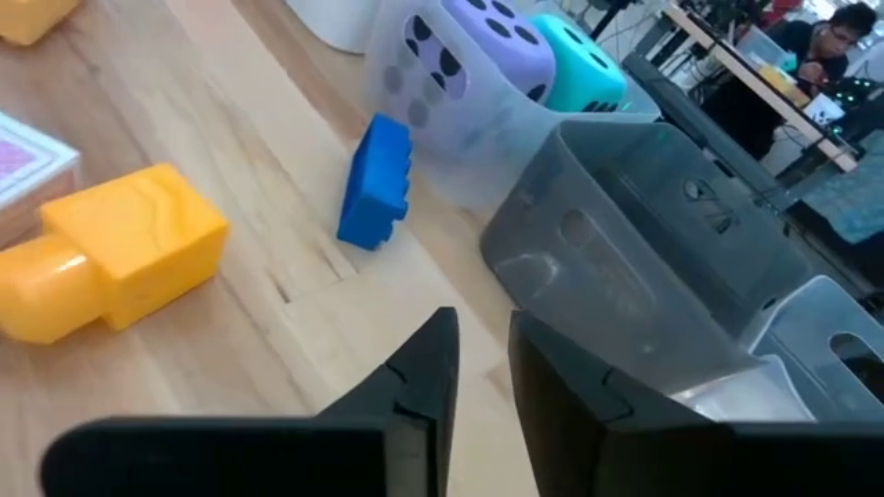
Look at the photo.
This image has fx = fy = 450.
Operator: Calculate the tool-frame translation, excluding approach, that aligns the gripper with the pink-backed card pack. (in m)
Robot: To aim the arm at the pink-backed card pack, jog it 0.139 metres left and 0.033 metres up.
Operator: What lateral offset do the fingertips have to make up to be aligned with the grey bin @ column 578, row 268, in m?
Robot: The lateral move that lines the hand up with the grey bin @ column 578, row 268 is 0.052 metres right.
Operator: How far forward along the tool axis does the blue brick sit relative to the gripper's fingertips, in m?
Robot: Ignoring sideways offset, the blue brick is ahead of the fingertips along the approach axis by 0.096 metres.
